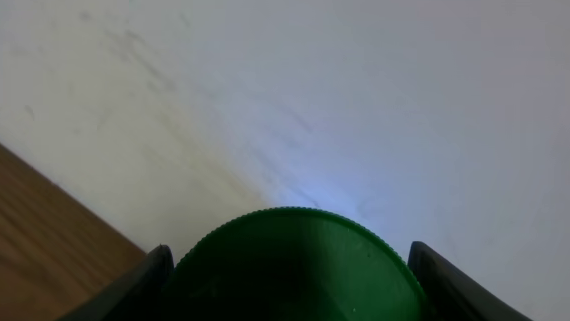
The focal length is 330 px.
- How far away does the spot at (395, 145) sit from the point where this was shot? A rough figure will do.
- around 21 centimetres
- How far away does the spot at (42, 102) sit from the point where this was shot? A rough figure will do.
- around 25 centimetres
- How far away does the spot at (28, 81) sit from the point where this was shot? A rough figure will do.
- around 25 centimetres
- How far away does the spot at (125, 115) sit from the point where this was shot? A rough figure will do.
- around 24 centimetres
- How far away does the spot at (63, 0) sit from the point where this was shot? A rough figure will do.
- around 22 centimetres
